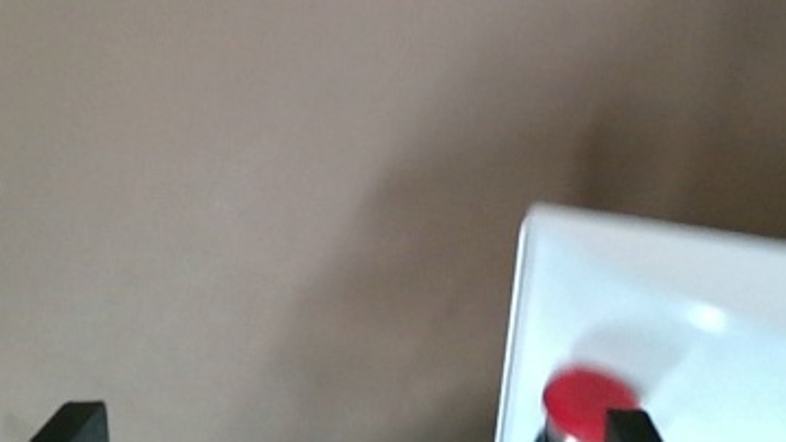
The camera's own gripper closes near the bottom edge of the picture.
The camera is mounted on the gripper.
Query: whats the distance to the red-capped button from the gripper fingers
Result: 7.4 in
